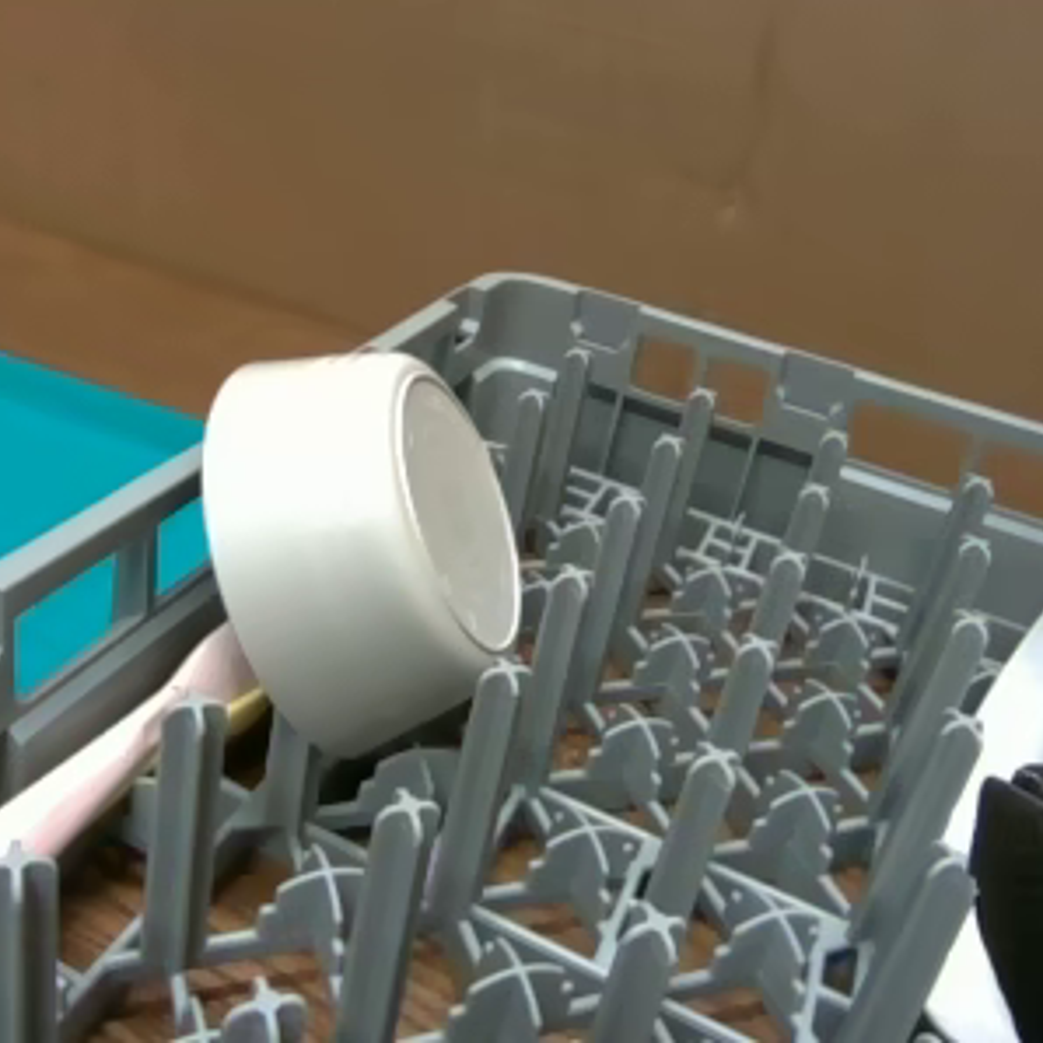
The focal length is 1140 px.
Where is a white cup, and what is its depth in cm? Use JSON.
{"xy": [358, 519], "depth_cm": 28.0}
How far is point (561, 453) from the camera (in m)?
0.487
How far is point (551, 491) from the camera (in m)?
0.491
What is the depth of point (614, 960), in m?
0.290
